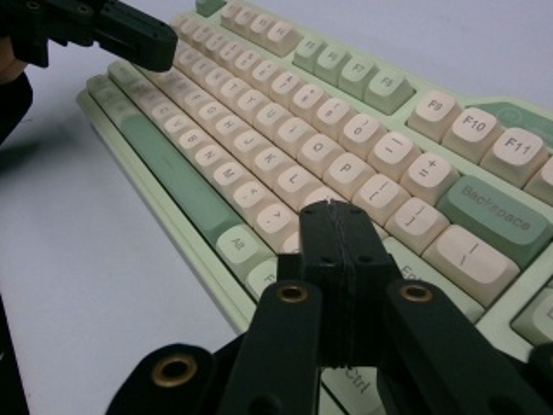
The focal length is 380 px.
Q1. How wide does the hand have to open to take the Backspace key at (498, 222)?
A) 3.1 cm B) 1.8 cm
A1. B

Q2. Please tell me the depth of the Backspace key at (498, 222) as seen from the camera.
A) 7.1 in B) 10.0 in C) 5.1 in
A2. C

